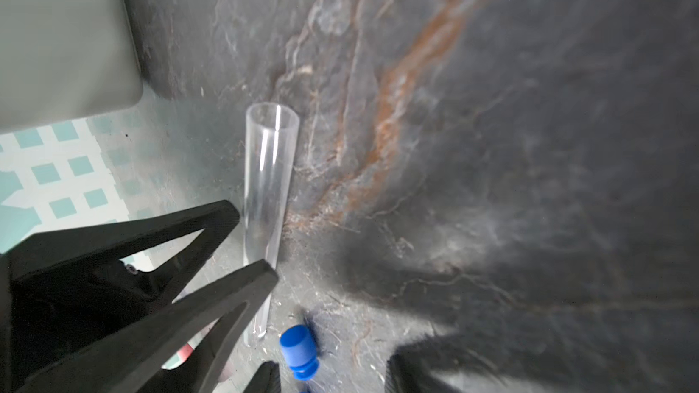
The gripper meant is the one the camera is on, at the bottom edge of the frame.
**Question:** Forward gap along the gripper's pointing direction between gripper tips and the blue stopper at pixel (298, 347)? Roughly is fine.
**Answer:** About 3 cm

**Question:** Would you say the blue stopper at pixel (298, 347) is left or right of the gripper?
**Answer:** Left

